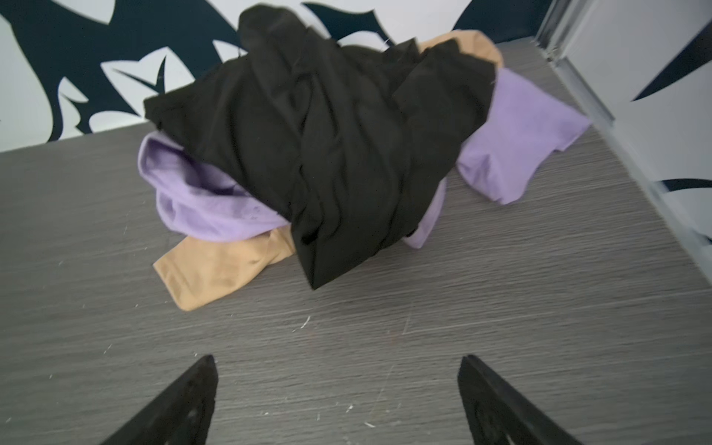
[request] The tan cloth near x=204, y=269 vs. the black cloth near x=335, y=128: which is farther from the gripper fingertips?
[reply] The tan cloth
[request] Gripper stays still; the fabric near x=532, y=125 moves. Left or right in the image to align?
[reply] Left
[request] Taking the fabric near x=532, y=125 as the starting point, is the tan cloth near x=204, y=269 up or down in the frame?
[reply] Down
